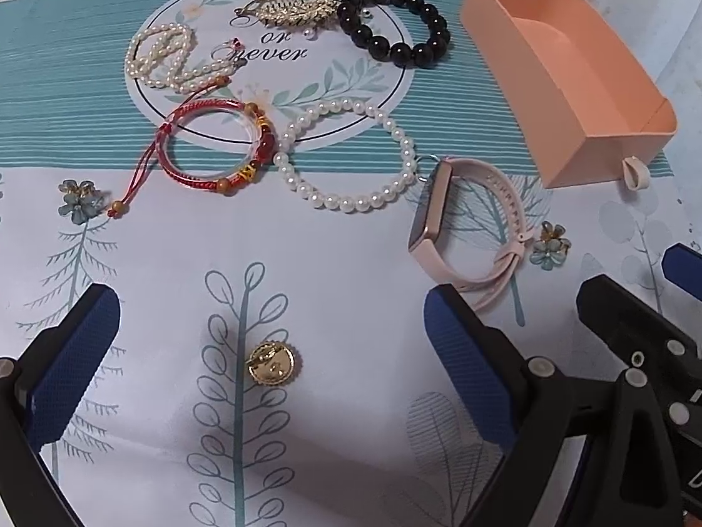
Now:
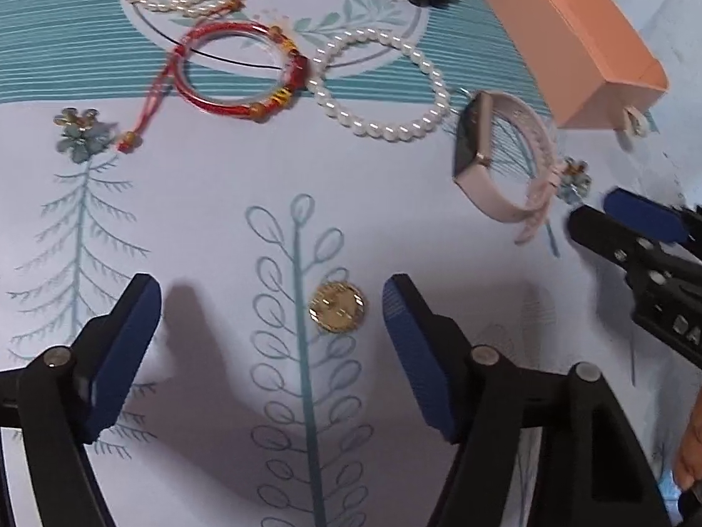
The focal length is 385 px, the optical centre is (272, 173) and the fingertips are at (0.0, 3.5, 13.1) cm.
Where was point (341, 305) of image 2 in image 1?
[275, 362]
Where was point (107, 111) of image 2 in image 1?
[103, 181]
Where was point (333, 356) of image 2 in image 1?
[265, 405]
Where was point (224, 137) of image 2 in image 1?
[195, 208]
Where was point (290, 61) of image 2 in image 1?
[259, 138]
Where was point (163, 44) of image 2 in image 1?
[155, 120]
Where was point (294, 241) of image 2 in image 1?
[243, 303]
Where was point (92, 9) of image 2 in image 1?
[101, 83]
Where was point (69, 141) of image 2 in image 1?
[69, 207]
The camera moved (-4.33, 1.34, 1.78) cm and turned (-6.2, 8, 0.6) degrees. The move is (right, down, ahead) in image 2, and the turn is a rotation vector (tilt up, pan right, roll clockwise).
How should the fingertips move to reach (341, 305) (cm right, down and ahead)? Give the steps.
Match in image 1: (275, 362)
Lens distortion: large, but it mostly cancels out here
With the camera's turn undone = (275, 362) rotated by (6.2, -8, -0.6) degrees = (224, 314)
Disparity in x = 224 − 341 = -117 px
Pixels from centre = 224 − 272 = -48 px
Depth = (focal length × move right − pixels from centre × move ahead) / disparity = (385 × (-4.33) − (-48) × 1.78) / (-117) = (-1667.05 − (-85.44)) / (-117) = -1581.61 / (-117) = 13.5 cm
Right of the camera ≈ 2.5 cm
Down from the camera ≈ 4.9 cm
Offset = (right, down, depth) − fingertips = (2.5, 4.9, 13.5) − (0.0, 3.5, 13.1) = (2.5, 1.4, 0.4) cm
Between the fingers? maybe
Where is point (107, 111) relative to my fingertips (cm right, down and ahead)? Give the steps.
Match in image 1: (103, 181)
Lens distortion: small
With the camera's turn undone = (103, 181) rotated by (6.2, -8, -0.6) degrees = (33, 140)
Disparity in x = 33 − 107 = -74 px
Pixels from centre = 33 − 272 = -239 px
Depth = (focal length × move right − pixels from centre × move ahead) / disparity = (385 × (-4.33) − (-239) × 1.78) / (-74) = (-1667.05 − (-425.42)) / (-74) = -1241.63 / (-74) = 16.8 cm
Right of the camera ≈ -7.8 cm
Down from the camera ≈ -2.9 cm
Offset = (right, down, depth) − fingertips = (-7.8, -2.9, 16.8) − (0.0, 3.5, 13.1) = (-7.8, -6.4, 3.7) cm
Between the fingers? no
